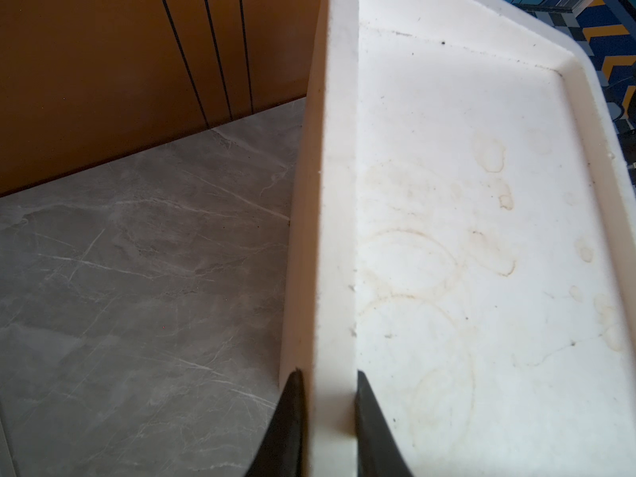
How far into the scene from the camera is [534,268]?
0.136 meters

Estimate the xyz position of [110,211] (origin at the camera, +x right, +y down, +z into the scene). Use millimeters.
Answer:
(-262, -33, 354)

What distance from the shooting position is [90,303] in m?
0.326

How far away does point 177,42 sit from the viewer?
0.985 feet

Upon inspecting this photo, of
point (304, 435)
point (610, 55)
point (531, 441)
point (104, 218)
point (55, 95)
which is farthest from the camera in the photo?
point (610, 55)

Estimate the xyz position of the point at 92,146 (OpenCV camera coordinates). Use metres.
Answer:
(-0.285, -0.109, 0.354)

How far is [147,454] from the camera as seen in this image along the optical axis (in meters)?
0.298

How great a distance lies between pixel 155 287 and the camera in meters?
0.338

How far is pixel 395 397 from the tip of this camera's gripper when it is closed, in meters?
0.033

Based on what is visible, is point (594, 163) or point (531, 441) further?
point (594, 163)

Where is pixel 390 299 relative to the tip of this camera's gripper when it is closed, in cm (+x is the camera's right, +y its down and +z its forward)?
(2.7, -2.4, 2.3)

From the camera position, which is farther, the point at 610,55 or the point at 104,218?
the point at 610,55

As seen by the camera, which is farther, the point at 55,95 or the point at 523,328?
the point at 55,95

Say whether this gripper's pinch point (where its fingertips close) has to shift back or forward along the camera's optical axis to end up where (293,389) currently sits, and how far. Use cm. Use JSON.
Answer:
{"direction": "back", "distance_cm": 1.8}

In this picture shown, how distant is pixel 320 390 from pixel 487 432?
0.302ft

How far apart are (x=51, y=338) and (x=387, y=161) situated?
0.401 metres

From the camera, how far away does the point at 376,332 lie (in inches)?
4.51

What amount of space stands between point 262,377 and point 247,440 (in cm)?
6.2

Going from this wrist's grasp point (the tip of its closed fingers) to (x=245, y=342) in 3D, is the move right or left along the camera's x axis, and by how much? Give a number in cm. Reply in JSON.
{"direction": "left", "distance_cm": 9.3}

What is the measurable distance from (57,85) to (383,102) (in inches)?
13.31

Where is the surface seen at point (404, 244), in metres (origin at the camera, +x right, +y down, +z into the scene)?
(0.042, 0.003, 0.126)

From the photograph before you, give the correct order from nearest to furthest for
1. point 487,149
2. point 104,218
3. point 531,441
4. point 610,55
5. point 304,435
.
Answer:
point 304,435 < point 531,441 < point 487,149 < point 104,218 < point 610,55

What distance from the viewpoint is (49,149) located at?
1.086ft

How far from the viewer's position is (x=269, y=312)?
1.135ft

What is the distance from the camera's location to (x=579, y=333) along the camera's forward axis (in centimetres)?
13.1

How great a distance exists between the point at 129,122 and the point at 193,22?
14.4 cm

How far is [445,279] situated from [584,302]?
0.277 ft
